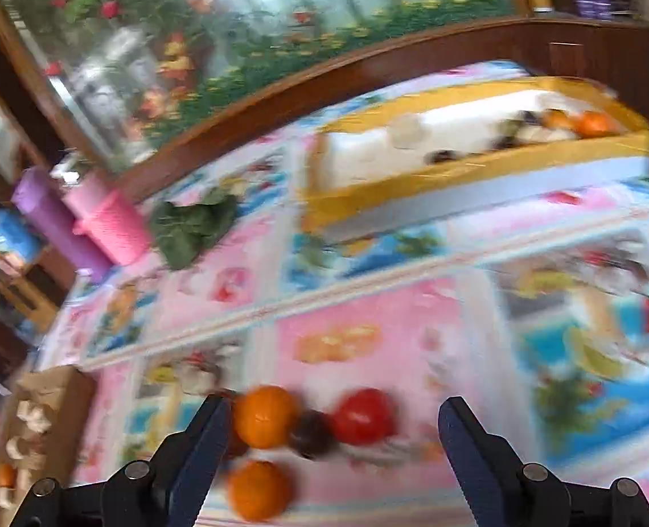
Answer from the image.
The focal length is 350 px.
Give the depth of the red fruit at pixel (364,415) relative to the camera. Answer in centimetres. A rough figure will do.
15 cm
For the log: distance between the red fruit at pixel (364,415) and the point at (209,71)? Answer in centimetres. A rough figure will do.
135 cm
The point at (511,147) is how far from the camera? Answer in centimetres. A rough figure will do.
26 cm
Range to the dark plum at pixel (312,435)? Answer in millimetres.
151 mm
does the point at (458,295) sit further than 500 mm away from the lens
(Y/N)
N
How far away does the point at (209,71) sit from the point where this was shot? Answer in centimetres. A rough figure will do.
113 cm
